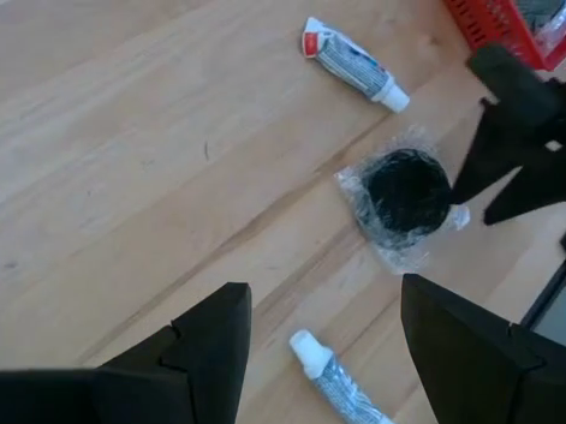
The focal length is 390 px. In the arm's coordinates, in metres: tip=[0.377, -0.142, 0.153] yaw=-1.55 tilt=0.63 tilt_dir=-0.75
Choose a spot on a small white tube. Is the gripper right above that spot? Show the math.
Small white tube: pixel (345, 401)
Going straight down, the gripper lands at: (192, 269)
Offset right in the picture ≈ 0.095 m
Offset up in the picture ≈ -0.088 m
Picture right, in the arm's axes = (cos(yaw), sin(yaw)) = (cos(-1.55), sin(-1.55)) = (0.021, -1.000)
Picture up, in the arm's axes = (-sin(yaw), cos(yaw)) = (1.000, 0.021)
Move = offset right × picture right + offset up × picture up = 0.095 × (0.021, -1.000) + (-0.088) × (1.000, 0.021) = (-0.086, -0.097) m
New position = tip + move = (0.377, -0.142) + (-0.086, -0.097) = (0.291, -0.239) m
Length of the move = √((-0.086)² + (-0.097)²) = 0.130 m
Lined up (within 0.02 m)? 0.130 ≥ 0.02, so no
